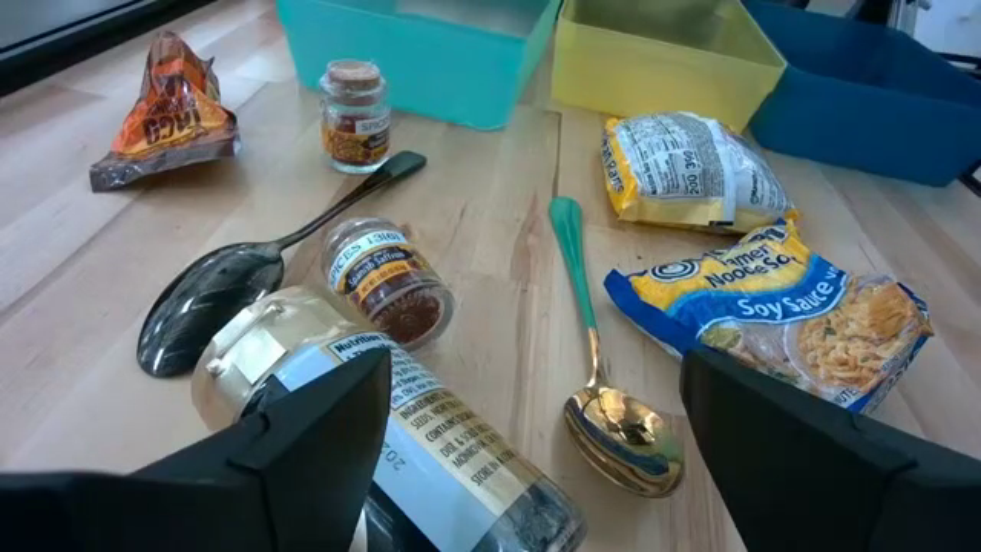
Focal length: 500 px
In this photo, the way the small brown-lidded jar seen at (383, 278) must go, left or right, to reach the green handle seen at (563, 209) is right.
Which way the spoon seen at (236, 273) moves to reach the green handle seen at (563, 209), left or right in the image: right.
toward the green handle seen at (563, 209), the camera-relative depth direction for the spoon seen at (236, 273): farther
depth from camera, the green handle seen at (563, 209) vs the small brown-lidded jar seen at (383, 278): farther
